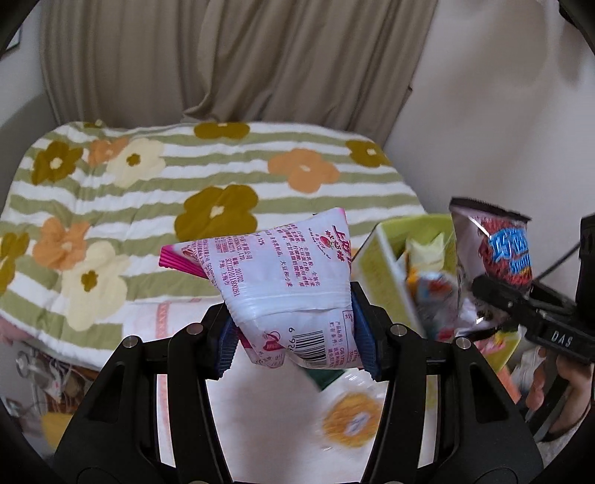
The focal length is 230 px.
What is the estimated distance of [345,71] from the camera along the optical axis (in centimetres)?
105.5

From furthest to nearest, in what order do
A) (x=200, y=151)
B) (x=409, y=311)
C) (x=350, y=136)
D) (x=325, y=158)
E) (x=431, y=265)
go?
(x=350, y=136)
(x=325, y=158)
(x=200, y=151)
(x=431, y=265)
(x=409, y=311)

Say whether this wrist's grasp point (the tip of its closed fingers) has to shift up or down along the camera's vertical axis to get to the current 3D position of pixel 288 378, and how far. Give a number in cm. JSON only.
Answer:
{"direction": "down", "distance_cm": 18.6}

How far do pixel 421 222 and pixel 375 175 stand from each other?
667 millimetres

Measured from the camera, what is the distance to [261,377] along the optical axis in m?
0.28

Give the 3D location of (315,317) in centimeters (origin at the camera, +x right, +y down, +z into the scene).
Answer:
(0.8, 3.7, 9.2)

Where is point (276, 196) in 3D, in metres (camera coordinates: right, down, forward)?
(-0.071, -0.120, 0.813)

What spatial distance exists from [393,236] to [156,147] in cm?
98.4

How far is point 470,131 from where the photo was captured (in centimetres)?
76.9

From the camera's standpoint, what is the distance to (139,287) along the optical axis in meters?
0.47

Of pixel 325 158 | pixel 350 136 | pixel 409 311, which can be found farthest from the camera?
pixel 350 136

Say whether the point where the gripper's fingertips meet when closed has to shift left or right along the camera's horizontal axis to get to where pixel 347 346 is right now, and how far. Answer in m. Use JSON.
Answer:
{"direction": "right", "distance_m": 0.023}

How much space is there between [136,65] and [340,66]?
3.597 ft

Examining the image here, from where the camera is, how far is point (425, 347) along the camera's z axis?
0.214ft

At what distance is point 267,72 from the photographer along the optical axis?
97.4cm

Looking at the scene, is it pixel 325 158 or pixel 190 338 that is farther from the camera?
pixel 325 158

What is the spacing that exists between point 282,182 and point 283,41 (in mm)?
764

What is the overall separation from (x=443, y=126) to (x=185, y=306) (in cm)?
129.9

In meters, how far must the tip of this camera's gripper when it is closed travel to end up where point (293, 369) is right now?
0.25

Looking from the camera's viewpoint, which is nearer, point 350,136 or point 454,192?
point 454,192

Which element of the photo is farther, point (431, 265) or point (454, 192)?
point (454, 192)

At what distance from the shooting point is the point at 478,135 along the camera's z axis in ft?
2.39

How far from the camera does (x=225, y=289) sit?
3.59 inches

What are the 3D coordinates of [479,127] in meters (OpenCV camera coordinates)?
(0.826, -0.464, 0.715)

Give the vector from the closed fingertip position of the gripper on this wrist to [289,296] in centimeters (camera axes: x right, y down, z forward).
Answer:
(-0.3, -0.7, -3.8)

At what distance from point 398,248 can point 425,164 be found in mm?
970

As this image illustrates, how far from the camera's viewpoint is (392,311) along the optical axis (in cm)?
30.2
